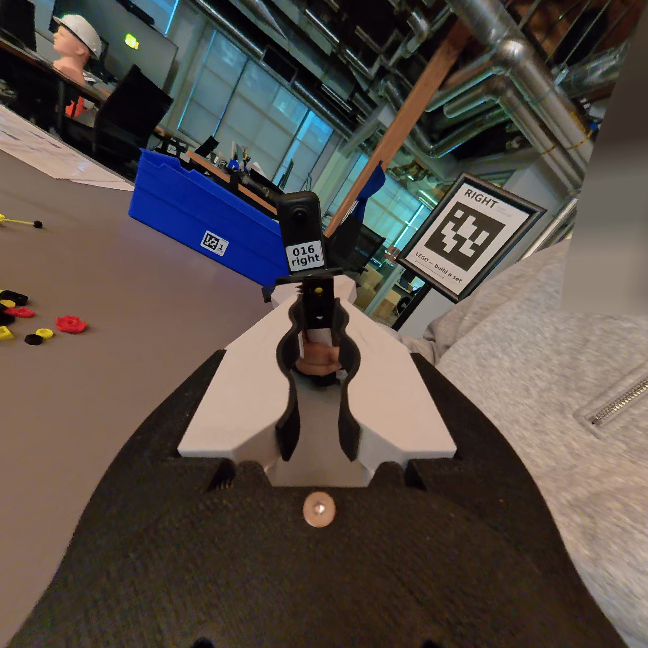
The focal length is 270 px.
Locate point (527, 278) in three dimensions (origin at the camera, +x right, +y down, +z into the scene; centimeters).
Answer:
(24.4, -5.5, 32.6)

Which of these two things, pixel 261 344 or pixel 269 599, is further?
pixel 261 344

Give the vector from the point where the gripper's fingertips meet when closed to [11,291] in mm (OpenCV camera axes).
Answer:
(-226, -9, 44)

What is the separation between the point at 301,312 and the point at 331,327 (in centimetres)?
3.5

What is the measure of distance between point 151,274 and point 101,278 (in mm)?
64

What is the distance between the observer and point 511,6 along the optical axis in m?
2.22

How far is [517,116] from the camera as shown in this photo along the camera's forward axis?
226.6 cm

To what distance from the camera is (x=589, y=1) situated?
6.919ft

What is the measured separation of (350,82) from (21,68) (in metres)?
4.18

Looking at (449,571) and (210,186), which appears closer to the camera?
(449,571)

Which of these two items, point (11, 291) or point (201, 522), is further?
point (11, 291)

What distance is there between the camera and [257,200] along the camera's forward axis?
1603mm

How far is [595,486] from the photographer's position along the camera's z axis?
17.6cm

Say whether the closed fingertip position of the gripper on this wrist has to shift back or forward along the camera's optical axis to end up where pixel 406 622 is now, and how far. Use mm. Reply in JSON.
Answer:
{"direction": "back", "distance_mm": 114}

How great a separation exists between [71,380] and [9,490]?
0.07m

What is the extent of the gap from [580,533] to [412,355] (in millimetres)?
179

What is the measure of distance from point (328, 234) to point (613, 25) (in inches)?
105.07

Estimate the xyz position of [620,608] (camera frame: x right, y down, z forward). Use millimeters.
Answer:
(156, 150, 143)

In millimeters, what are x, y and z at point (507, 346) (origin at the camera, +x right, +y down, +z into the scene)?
(191, 24, 282)

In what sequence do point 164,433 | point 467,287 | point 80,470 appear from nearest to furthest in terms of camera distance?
point 164,433, point 80,470, point 467,287

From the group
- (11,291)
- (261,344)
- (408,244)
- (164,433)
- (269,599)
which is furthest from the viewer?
(408,244)

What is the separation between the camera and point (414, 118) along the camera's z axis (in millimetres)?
2555

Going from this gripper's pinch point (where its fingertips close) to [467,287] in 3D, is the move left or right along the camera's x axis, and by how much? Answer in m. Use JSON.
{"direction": "right", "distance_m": 0.408}

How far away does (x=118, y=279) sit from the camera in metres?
0.28

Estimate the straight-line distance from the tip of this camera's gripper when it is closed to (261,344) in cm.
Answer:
6.3

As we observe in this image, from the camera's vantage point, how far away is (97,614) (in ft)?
0.13

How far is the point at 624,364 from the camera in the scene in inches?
8.24
